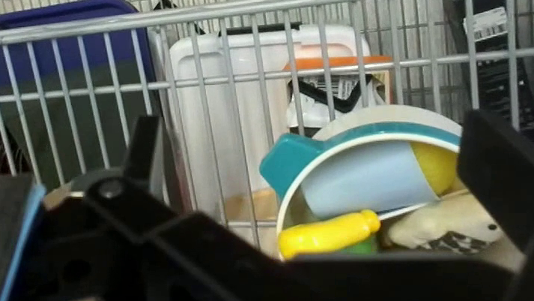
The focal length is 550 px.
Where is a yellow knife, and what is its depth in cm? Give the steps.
Pixel: (329, 234)
Opposite edges: (279, 246), (379, 223)
Size in the image = √((379 - 279)² + (246 - 223)²) = 103 px
Real size ≈ 5.6 cm
Distance from the camera = focal length × real size / size in the image = 550 × 5.6 / 103 = 29.9 cm
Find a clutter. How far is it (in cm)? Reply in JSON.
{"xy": [425, 224], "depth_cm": 29.1}
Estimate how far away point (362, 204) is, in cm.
30.3
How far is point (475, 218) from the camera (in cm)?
27.5
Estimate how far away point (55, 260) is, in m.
0.110
